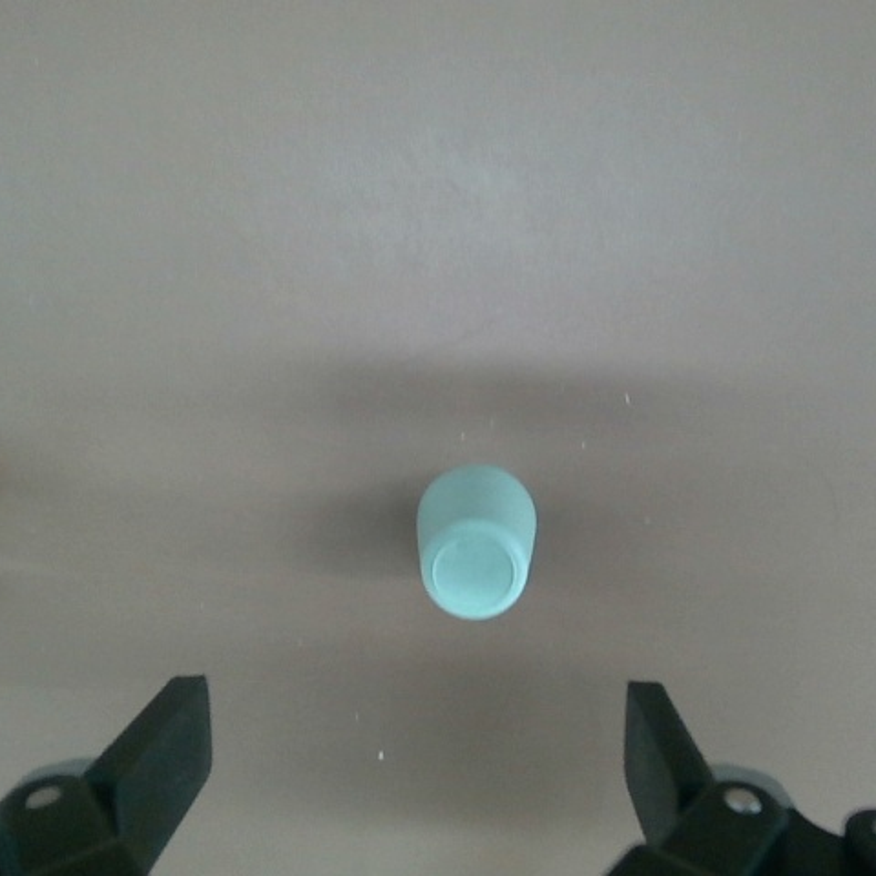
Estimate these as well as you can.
> Where does the light blue cup sit, left or right, with respect to the gripper?
Right
> What is the depth gap between the gripper fingertips and the light blue cup, along the approach direction only?
Around 22.1 cm
